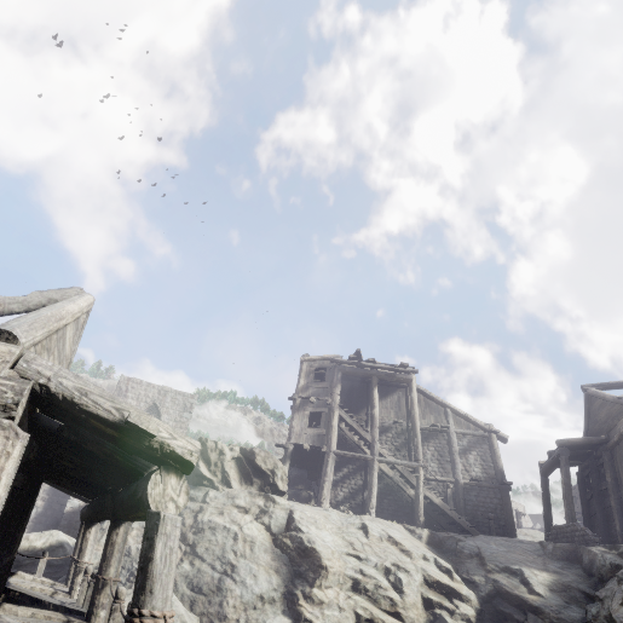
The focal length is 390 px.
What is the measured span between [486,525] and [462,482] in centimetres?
229

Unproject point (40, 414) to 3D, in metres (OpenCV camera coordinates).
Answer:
(-4.27, 1.64, 5.91)

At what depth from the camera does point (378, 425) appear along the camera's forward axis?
71.5 feet

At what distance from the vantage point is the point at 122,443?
16.3 ft

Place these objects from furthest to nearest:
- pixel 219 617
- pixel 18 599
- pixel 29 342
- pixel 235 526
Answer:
1. pixel 235 526
2. pixel 219 617
3. pixel 18 599
4. pixel 29 342

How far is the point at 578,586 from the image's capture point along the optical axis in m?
13.6

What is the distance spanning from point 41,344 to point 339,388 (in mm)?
18292

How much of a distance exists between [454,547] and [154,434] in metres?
16.9

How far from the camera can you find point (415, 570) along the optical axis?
46.2ft

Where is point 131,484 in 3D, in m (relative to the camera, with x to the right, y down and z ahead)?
(-2.99, 2.88, 6.27)

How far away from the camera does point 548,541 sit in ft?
57.1

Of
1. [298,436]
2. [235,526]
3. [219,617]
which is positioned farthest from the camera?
[298,436]

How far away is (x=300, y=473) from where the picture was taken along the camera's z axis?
2255 cm

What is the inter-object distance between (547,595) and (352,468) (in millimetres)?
10728

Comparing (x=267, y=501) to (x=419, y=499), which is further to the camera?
(x=419, y=499)

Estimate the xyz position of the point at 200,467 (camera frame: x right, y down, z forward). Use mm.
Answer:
(-4657, 6533, 15869)

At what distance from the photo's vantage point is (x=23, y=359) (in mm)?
4457

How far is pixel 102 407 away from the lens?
183 inches

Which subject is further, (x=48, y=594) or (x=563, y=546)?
(x=563, y=546)

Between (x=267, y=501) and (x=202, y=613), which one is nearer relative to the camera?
(x=202, y=613)

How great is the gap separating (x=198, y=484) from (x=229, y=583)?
4404mm

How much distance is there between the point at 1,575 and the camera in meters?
6.73

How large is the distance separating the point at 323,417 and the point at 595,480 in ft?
48.8
